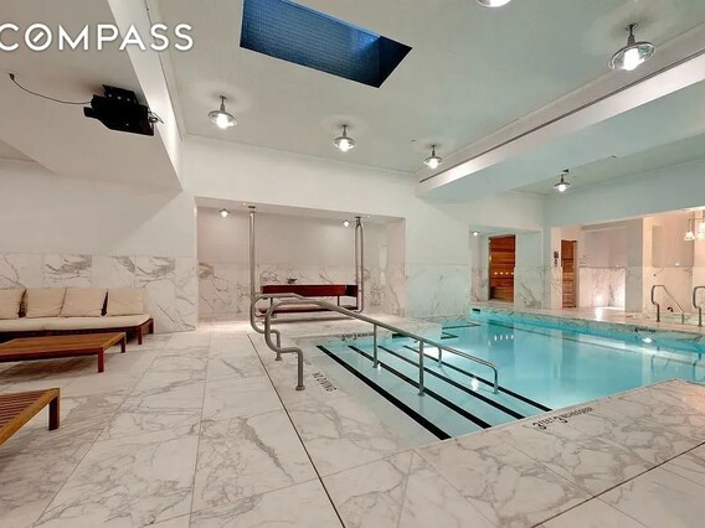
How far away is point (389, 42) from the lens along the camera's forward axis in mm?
3192

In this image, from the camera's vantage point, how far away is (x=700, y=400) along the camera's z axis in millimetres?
2272

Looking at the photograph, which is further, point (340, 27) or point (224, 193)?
point (224, 193)

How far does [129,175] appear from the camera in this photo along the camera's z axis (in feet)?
14.7

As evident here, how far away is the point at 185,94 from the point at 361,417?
4074 mm

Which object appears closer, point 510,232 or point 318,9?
point 318,9

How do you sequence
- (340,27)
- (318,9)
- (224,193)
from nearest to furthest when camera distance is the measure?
(318,9) < (340,27) < (224,193)

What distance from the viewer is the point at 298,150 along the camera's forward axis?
5.41m

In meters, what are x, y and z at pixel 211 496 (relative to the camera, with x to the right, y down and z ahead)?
(-0.59, 0.99, 1.35)

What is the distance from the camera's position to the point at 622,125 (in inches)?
127

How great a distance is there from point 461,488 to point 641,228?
942cm

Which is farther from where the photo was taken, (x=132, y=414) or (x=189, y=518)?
(x=132, y=414)

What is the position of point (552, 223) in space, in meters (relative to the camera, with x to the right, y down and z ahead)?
(5.32, -1.07, 7.92)

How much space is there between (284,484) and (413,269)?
5586 mm

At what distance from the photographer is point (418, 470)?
1.46 meters

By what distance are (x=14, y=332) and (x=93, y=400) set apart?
8.40ft

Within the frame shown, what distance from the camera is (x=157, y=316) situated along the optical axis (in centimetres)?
495

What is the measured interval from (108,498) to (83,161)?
13.8 feet

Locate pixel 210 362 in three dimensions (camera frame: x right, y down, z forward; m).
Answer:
(-1.48, 1.04, 3.34)

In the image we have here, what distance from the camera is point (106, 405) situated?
230 cm

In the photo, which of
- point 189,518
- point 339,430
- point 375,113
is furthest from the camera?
point 375,113

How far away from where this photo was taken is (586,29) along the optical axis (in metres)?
2.55

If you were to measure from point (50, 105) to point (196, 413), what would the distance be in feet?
9.27
